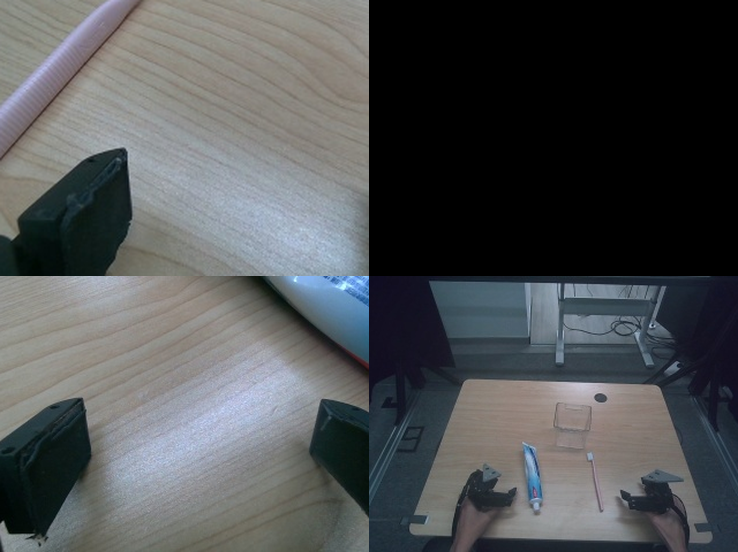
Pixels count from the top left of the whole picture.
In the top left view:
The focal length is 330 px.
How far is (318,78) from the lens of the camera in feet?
0.434

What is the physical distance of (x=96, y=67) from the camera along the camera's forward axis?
155mm

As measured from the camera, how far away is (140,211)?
11.6 cm

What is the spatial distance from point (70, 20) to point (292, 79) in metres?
0.115

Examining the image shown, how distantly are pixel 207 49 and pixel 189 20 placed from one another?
2.2 cm

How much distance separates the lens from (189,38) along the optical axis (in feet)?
0.511

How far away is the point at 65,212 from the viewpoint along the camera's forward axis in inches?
2.59

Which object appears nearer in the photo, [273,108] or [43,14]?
[273,108]

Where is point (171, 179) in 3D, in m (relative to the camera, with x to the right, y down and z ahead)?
(-0.004, 0.015, 0.121)

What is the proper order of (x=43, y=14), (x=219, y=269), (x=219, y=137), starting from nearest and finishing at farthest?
1. (x=219, y=269)
2. (x=219, y=137)
3. (x=43, y=14)

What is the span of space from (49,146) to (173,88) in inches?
2.12

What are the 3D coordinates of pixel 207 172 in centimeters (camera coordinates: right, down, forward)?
(0.9, 1.2, 12.0)

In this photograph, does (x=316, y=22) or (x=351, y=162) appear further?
(x=316, y=22)

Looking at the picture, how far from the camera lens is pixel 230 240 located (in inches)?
4.15

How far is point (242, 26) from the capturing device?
15.5cm

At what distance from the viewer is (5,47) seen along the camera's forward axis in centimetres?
17.2

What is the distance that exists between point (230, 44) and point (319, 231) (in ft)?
0.297
